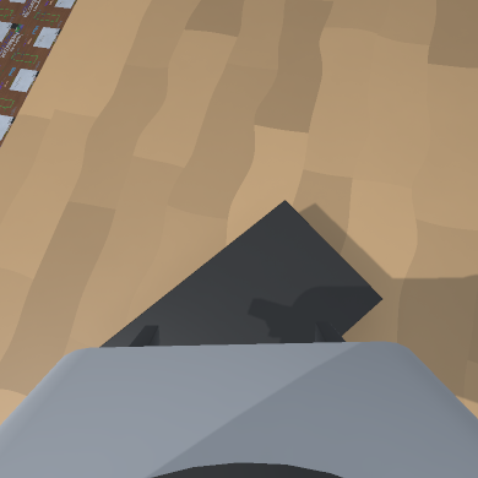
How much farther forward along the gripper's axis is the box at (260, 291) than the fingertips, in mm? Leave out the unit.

69

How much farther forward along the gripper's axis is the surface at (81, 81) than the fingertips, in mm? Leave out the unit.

237

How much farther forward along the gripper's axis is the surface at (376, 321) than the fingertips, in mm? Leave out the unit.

86

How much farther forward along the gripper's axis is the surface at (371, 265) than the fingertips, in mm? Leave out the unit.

109

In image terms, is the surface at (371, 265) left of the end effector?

no

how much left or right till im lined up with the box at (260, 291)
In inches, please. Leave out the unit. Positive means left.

-0.6

